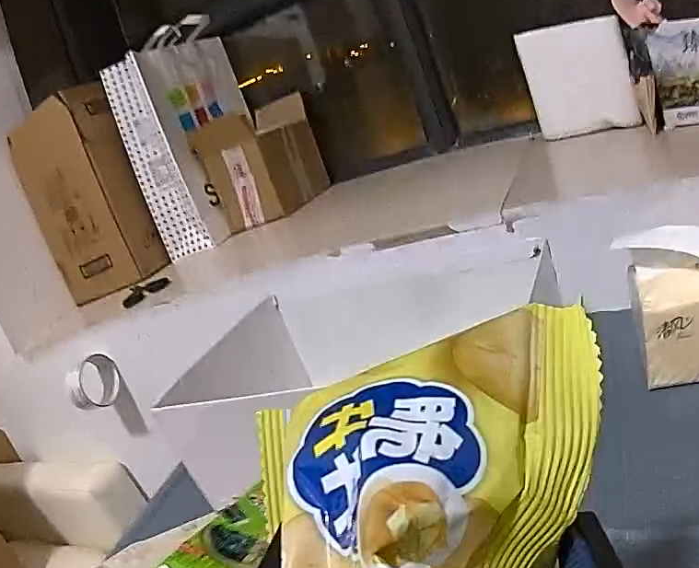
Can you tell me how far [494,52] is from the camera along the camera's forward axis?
39.20 inches

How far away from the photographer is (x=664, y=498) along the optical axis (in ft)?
0.961

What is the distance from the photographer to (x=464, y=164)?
34.35 inches

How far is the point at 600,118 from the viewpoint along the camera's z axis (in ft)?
2.597

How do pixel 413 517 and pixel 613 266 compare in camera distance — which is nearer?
pixel 413 517

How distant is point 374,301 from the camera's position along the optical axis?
54.4 cm

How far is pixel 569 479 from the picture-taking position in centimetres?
9.2

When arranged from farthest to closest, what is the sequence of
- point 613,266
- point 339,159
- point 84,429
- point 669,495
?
point 339,159 > point 84,429 > point 613,266 > point 669,495

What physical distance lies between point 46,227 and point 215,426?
33.81 inches

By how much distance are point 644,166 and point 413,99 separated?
62.2 cm

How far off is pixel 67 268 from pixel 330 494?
3.738ft

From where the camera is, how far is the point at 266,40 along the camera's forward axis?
45.09 inches

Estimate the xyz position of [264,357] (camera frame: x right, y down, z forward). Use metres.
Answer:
(-0.085, 0.072, 0.560)

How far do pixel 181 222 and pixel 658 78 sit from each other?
820mm

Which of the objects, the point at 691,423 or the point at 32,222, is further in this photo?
the point at 32,222

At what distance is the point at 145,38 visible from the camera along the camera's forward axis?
4.085 ft

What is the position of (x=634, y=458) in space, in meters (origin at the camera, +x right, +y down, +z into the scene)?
(0.192, 0.115, 0.336)
